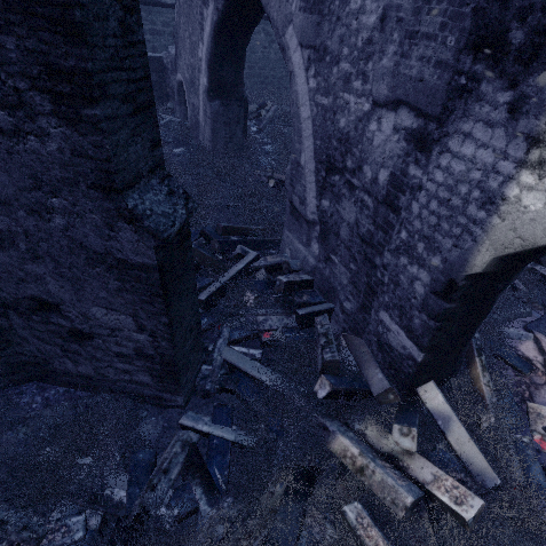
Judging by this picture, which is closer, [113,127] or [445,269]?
[113,127]

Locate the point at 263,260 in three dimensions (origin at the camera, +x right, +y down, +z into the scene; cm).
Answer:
(-12, -17, 575)

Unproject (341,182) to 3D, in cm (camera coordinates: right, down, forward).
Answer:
(83, -105, 442)

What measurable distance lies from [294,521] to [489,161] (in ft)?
10.5

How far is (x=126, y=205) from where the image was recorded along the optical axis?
2621 mm

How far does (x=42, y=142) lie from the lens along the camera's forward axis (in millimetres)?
2488

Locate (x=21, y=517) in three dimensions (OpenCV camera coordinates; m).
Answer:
(-1.94, 1.90, 2.83)

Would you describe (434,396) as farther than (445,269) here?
Yes

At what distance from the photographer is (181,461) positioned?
3.30 m

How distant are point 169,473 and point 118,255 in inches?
76.9

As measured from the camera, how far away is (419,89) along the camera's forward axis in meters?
3.04

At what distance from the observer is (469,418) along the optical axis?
3.67 m

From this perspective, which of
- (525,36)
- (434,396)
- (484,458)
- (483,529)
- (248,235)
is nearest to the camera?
(525,36)

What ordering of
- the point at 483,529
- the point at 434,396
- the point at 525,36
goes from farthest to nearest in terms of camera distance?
the point at 434,396 > the point at 483,529 > the point at 525,36

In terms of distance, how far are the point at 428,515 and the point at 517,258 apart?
2.26 m

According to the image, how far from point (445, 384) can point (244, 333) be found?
2.54m

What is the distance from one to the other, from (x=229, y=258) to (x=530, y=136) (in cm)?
404

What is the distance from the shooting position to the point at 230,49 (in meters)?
8.22

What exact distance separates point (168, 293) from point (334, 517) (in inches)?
95.0

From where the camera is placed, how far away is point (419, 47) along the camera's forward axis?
2997 mm

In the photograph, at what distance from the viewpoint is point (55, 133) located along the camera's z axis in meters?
2.44

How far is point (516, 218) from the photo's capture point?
7.89 feet

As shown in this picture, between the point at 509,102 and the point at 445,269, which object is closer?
the point at 509,102
